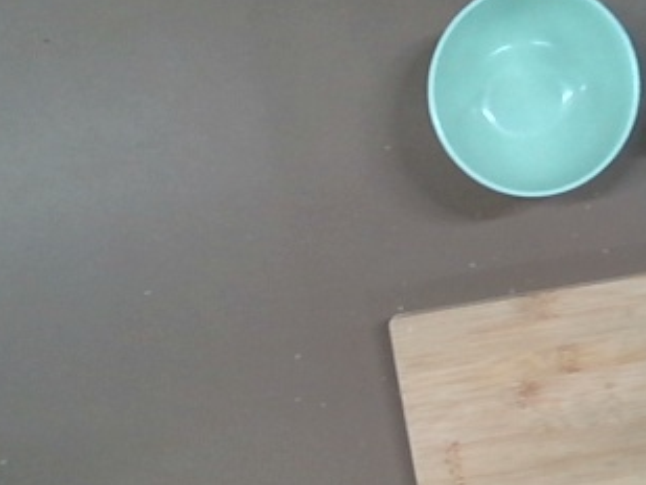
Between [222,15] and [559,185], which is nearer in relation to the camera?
[559,185]

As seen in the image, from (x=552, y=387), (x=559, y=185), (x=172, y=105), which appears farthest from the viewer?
(x=172, y=105)

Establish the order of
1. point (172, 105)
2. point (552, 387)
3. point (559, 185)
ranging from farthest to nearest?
point (172, 105)
point (552, 387)
point (559, 185)

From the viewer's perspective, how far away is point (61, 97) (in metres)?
0.55

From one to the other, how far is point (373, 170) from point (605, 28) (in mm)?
164

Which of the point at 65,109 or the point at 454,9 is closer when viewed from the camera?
the point at 454,9

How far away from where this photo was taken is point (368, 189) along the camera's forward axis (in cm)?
52.5

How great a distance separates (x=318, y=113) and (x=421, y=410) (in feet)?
0.66

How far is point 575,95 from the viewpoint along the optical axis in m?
0.49

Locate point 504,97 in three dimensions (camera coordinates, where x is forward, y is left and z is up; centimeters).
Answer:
(49.8, -11.3, 9.0)

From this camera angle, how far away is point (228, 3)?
0.53m

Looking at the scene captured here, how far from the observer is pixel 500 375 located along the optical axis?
505 mm

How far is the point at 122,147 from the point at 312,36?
0.14m

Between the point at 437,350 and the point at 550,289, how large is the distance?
3.22 inches

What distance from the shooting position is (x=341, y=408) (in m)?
0.54

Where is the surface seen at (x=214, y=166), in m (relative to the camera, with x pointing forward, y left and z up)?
(0.538, 0.068, 0.048)

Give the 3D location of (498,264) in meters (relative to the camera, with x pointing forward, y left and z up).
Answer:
(0.516, -0.114, -0.014)

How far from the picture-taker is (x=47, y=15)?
54.6 centimetres

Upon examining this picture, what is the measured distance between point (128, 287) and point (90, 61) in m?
0.14

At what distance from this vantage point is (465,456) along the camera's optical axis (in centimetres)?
51.2

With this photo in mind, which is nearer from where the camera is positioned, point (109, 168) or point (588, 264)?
point (588, 264)

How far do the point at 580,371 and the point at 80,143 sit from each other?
1.154 ft

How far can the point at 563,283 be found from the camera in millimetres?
510
